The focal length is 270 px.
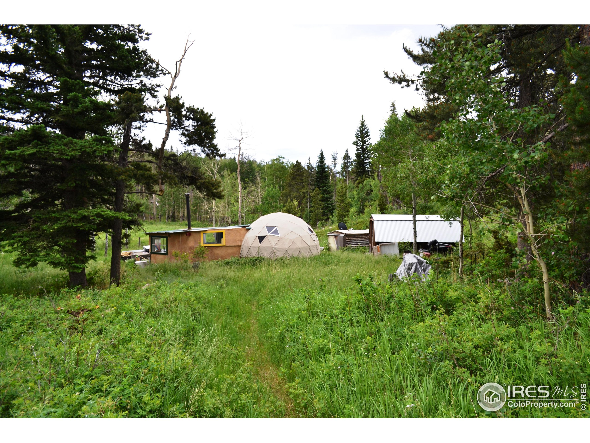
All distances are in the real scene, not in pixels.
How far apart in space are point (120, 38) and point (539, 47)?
11.1m

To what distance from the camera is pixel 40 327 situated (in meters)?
4.19

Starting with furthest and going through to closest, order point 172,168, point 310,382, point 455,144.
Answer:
point 172,168, point 455,144, point 310,382

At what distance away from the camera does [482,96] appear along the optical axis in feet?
13.3

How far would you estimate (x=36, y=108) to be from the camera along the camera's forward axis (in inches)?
260

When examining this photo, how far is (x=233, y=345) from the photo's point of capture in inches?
197

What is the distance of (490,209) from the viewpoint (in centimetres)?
379

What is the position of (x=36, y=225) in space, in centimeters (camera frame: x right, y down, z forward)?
(-631, 10, 669)

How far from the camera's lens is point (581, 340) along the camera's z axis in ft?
9.74

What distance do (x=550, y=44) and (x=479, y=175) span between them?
368 cm

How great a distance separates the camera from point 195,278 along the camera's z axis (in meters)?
10.1

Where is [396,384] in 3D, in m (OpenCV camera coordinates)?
(1.11, 1.77, 2.97)

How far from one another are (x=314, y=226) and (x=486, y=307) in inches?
1489

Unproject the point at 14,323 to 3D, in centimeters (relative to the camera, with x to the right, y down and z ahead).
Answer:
(-443, 161, 433)

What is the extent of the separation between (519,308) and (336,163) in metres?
57.5

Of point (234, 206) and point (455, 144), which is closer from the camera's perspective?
point (455, 144)

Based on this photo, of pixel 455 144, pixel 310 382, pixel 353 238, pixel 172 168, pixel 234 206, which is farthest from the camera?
pixel 234 206

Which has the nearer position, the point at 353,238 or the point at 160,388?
the point at 160,388

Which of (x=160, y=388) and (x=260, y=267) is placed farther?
(x=260, y=267)

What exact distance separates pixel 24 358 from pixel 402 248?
1893cm

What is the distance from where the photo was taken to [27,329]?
4.25 m

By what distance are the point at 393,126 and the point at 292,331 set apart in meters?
24.3

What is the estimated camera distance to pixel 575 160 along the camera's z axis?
3.34 m
